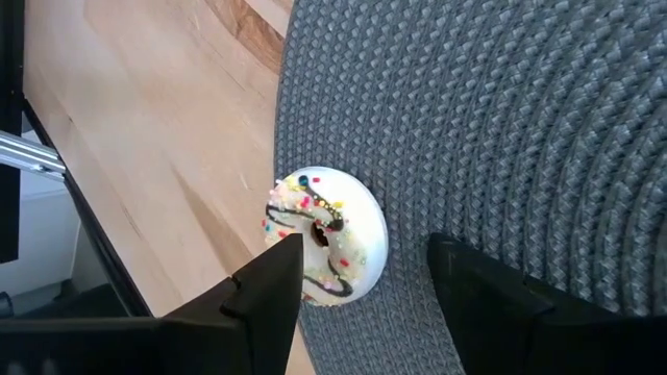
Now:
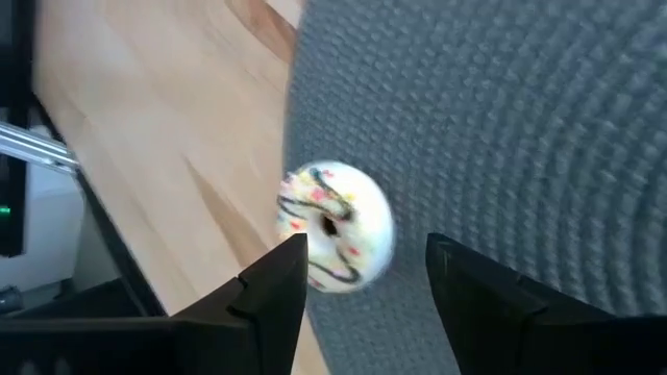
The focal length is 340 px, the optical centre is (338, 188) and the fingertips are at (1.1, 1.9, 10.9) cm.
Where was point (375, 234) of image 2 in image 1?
[367, 244]
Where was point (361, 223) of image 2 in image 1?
[352, 233]
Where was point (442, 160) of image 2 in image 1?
[441, 166]
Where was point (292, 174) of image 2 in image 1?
[280, 182]
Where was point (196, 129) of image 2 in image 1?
[182, 136]
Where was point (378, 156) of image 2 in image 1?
[373, 161]
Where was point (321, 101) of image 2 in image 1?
[311, 100]
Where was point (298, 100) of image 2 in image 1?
[287, 100]
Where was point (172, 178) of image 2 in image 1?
[159, 186]
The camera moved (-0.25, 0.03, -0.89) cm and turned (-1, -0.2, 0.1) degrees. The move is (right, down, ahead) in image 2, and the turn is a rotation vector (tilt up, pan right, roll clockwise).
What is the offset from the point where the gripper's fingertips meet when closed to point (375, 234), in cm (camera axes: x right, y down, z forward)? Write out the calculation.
Same point in image 1: (367, 244)
Lens distortion: small
Without the rotation = (367, 244) rotated by (1, 0.2, -0.1) degrees = (368, 238)
Disparity in x = 368 - 375 = -7 px, too small to triangulate
Depth by eye ≈ 12.2 cm
Right of the camera = (x - centre x) · depth / focal length = (375 - 338) · 12.2 / 340 = 1.3 cm
Down from the camera = (y - centre y) · depth / focal length = (234 - 188) · 12.2 / 340 = 1.7 cm
From the fingertips = (right, down, depth) - fingertips = (1.3, 1.7, 12.2) - (1.1, 1.9, 10.9) = (0.2, -0.2, 1.3) cm
Would closing now pinch that exact spot? maybe
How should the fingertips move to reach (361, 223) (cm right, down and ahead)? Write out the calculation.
Same point in image 1: (352, 233)
Lens distortion: small
Without the rotation = (352, 233) rotated by (1, 0.2, -0.1) degrees = (353, 227)
Disparity in x = 353 - 361 = -8 px, too small to triangulate
Depth by eye ≈ 12.2 cm
Right of the camera = (x - centre x) · depth / focal length = (361 - 338) · 12.2 / 340 = 0.8 cm
Down from the camera = (y - centre y) · depth / focal length = (223 - 188) · 12.2 / 340 = 1.3 cm
From the fingertips = (right, down, depth) - fingertips = (0.8, 1.3, 12.2) - (1.1, 1.9, 10.9) = (-0.3, -0.6, 1.3) cm
Would closing now pinch that exact spot? maybe
